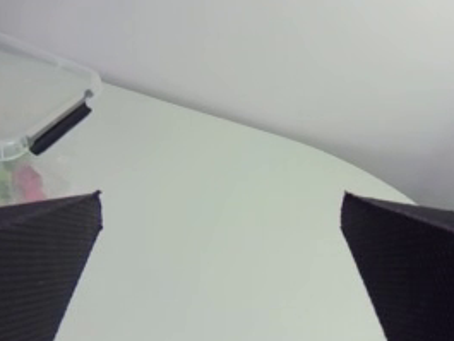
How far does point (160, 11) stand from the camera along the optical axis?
0.686 meters

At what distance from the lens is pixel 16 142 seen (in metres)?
0.319

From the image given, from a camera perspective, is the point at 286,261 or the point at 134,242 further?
the point at 286,261

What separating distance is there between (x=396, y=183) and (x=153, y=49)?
24.75 inches

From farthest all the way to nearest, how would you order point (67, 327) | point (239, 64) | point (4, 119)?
1. point (239, 64)
2. point (4, 119)
3. point (67, 327)

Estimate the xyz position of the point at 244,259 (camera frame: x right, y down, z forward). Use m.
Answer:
(0.023, 0.122, 0.524)

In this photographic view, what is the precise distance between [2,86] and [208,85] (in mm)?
407

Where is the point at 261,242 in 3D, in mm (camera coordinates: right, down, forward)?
(49, 105, 557)

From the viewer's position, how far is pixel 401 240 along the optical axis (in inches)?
2.97

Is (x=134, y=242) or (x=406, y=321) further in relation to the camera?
(x=134, y=242)

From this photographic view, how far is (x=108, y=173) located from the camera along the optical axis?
0.576 m

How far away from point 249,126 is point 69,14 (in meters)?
0.446

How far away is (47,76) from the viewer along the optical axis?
1.503 ft

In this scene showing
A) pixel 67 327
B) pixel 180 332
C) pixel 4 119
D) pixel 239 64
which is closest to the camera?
pixel 67 327

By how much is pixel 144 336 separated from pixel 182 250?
13.9 cm

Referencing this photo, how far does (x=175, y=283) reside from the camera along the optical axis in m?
0.464

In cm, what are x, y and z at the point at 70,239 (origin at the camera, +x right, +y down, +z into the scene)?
(-3.6, 1.7, 8.5)

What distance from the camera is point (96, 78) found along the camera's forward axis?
1.445ft

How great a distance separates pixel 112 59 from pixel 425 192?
791 millimetres

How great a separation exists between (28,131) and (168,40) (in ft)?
1.471

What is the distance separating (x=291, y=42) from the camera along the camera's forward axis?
69.4cm

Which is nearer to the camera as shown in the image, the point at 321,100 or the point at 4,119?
the point at 4,119

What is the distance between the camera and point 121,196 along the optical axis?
0.549m
